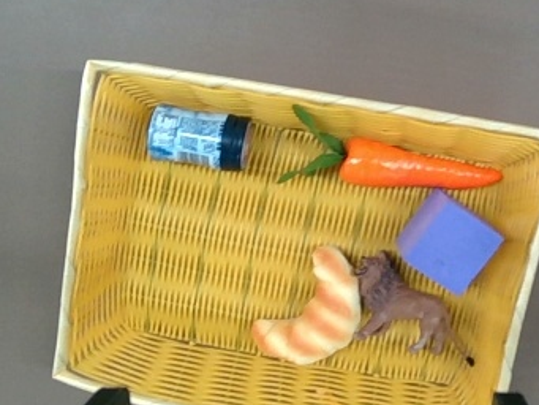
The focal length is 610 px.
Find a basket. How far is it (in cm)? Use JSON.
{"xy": [184, 252], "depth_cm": 56.5}
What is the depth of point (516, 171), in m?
0.531
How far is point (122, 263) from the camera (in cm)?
56.5
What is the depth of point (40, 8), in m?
0.536
